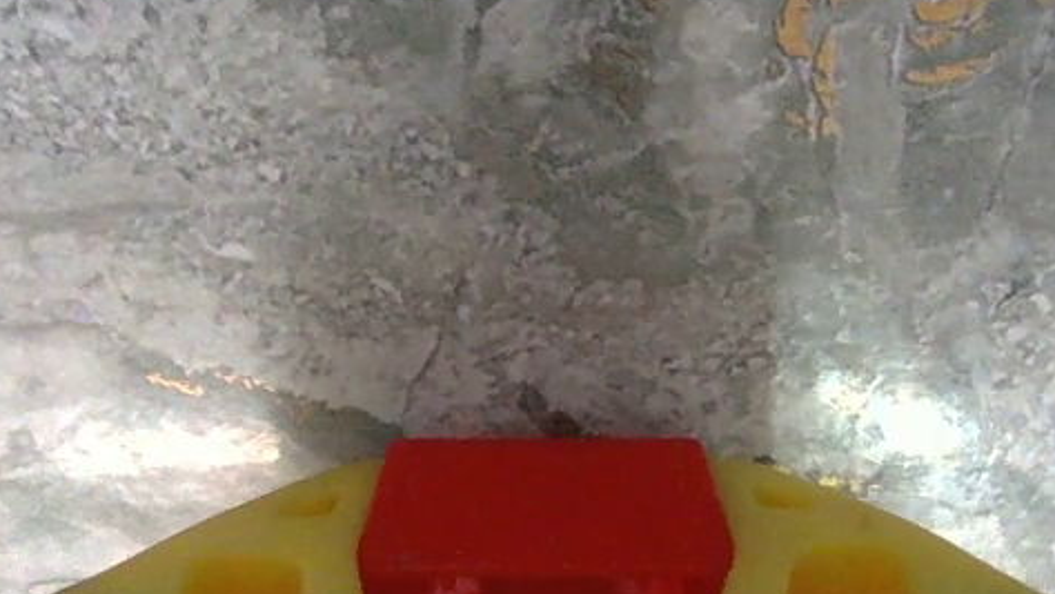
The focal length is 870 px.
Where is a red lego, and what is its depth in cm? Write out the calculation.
Location: (539, 575)
Edges: (361, 576), (724, 576)
Size in the image = 724 - 361 = 363 px
Actual size ~ 2.9 cm
Depth = focal length * actual size / size in the image = 870 * 2.9 / 363 = 7.0 cm
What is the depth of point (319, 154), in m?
0.084
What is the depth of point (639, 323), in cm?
8.9
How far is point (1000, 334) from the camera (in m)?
0.089
